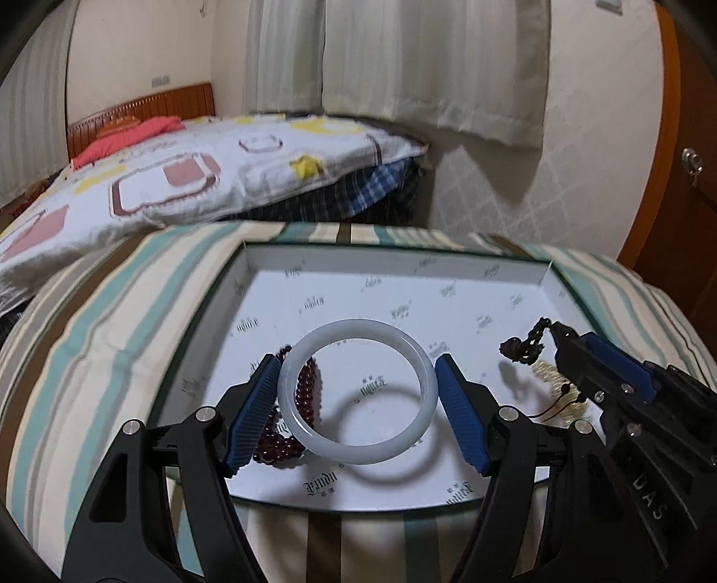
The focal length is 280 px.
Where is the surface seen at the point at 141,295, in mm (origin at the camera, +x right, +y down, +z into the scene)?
(-225, 6, 222)

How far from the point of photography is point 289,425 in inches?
3.90

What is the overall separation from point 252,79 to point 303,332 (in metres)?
1.599

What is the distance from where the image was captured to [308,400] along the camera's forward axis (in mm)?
157

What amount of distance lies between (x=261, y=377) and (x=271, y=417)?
0.066 meters

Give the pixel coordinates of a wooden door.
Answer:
[690, 157]

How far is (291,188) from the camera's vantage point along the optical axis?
0.581 metres

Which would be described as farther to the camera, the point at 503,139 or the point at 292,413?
the point at 503,139

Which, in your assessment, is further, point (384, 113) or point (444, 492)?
point (384, 113)

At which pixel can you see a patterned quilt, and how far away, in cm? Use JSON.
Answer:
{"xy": [179, 175], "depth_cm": 47.2}

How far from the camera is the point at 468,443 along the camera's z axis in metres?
0.074

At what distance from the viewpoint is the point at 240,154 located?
575 mm

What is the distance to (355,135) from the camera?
73.2 cm

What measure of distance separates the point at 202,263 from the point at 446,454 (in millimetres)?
288

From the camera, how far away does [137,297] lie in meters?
0.218

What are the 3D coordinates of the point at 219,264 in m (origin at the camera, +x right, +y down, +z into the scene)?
(-0.149, -0.027, 0.270)

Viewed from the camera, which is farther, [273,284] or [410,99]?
[410,99]

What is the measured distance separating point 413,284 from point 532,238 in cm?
69.6

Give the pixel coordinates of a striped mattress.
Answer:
(112, 314)

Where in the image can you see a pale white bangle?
[421,359]

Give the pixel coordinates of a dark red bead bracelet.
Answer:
(309, 386)

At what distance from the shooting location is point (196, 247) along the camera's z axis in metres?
0.294
